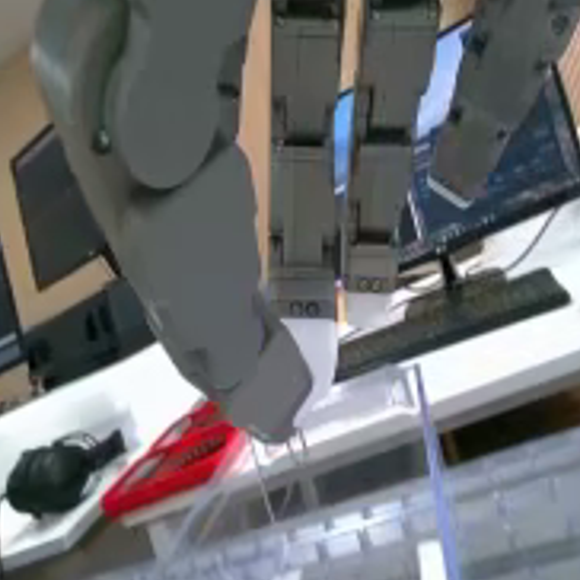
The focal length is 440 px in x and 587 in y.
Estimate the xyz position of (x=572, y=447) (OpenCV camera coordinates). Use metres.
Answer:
(0.150, 0.063, 0.233)

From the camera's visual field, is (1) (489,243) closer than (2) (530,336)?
No

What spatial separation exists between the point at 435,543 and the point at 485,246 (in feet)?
3.427

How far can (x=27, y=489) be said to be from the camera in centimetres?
70.6

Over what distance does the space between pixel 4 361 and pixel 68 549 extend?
2.607 feet

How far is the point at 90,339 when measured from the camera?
3.246 feet

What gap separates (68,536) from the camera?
0.653m

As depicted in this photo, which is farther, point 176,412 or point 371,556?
point 176,412

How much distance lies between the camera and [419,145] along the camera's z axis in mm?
866

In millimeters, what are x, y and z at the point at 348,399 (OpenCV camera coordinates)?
(32, 45, 240)

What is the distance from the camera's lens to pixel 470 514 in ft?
0.727

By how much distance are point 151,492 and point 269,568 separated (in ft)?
1.337

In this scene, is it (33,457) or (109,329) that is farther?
(109,329)

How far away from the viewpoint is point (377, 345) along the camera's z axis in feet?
2.524

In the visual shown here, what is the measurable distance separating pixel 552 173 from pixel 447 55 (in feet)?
0.848

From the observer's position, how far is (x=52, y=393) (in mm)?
1006

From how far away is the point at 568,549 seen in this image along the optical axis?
182 millimetres
